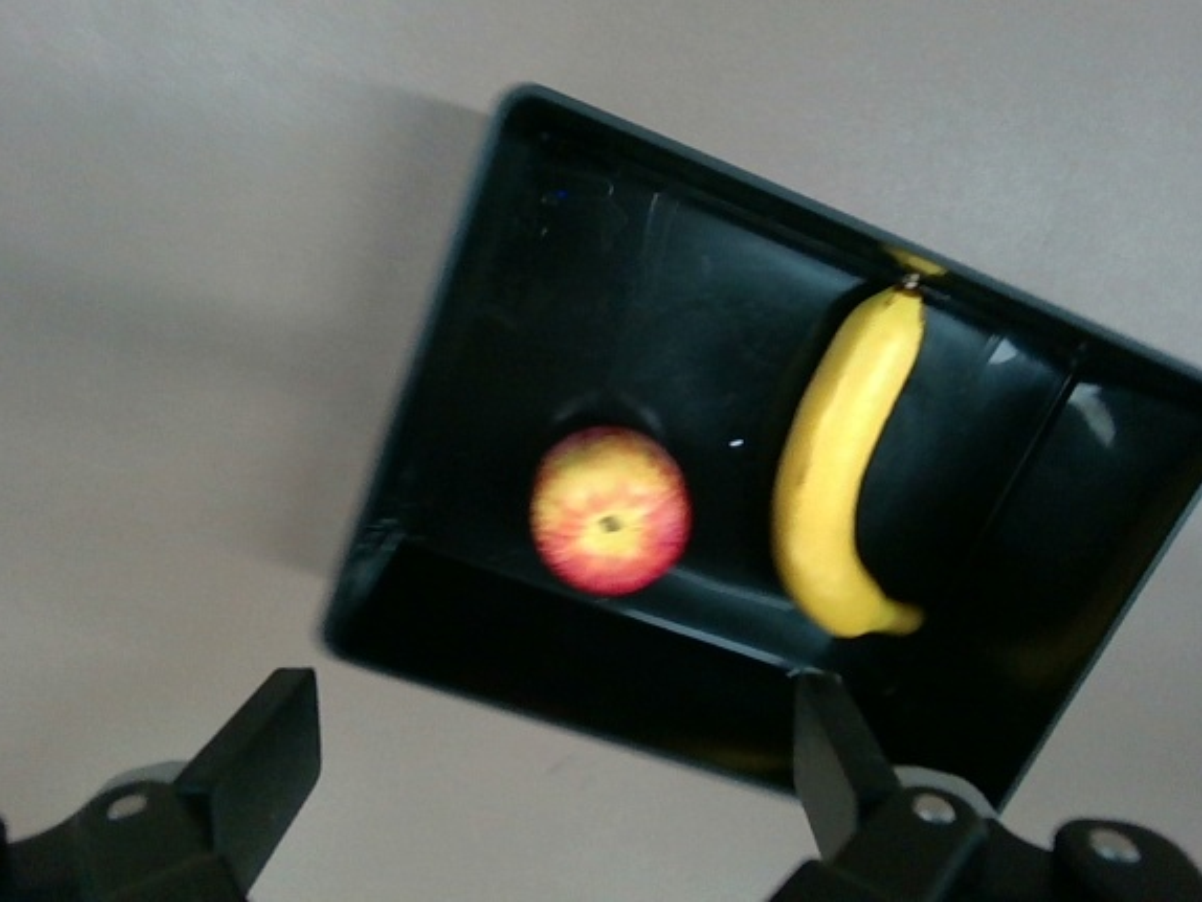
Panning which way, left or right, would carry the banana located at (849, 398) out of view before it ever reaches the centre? left
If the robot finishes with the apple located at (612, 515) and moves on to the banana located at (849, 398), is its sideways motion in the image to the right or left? right
